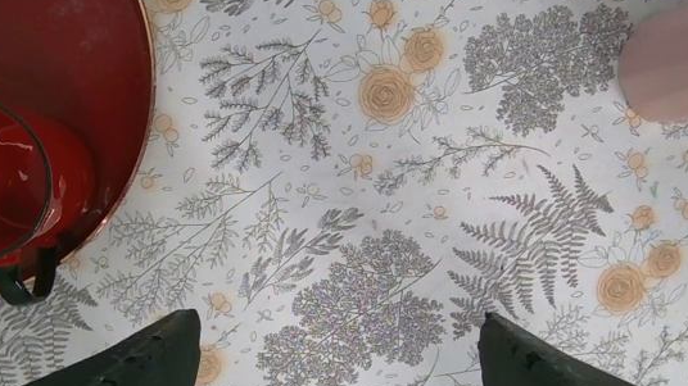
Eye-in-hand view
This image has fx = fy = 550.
Q1. Would rotating the camera to the left push the red plate at (7, 21) further from the centre of view?
A1. no

Q2. Is the red plate at (7, 21) farther from the right or left edge of the photo?
A2. right

